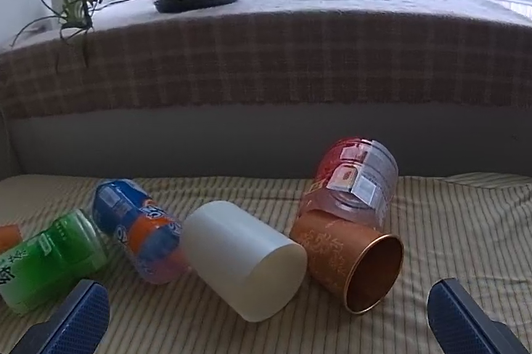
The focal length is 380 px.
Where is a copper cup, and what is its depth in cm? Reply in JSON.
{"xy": [357, 261], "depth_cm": 26.7}
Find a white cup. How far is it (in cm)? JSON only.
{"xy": [254, 266], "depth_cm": 26.4}
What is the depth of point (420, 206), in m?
0.406
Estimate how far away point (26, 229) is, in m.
0.414
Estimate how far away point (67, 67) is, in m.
0.535
